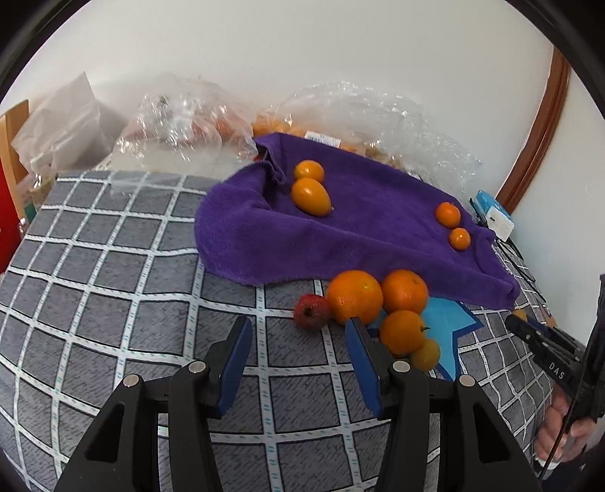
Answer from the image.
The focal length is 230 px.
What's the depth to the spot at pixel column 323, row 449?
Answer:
Approx. 93 millimetres.
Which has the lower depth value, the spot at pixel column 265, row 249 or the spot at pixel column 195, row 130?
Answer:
The spot at pixel column 265, row 249.
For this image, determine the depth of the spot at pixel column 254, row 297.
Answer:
Approx. 150 millimetres.
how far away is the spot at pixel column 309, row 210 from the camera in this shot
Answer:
Approx. 211 millimetres.
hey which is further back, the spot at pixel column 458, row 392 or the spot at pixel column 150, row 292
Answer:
The spot at pixel column 150, row 292.
